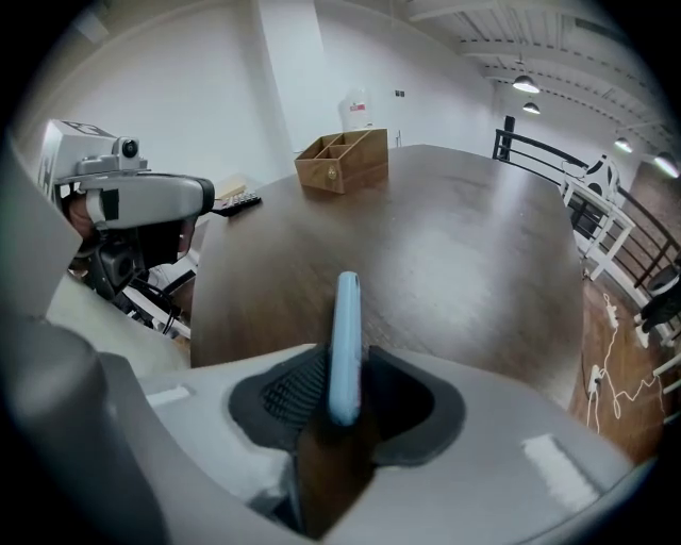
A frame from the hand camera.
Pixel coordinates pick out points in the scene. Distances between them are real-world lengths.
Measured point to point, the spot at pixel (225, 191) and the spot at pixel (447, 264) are 100.3 cm apart.
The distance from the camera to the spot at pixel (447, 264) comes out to 15.0 cm.
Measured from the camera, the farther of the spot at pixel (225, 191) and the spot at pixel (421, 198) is the spot at pixel (225, 191).
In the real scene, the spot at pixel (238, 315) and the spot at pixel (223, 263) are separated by 12.1 cm, point to point.
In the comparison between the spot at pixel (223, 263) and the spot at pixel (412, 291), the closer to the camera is the spot at pixel (412, 291).
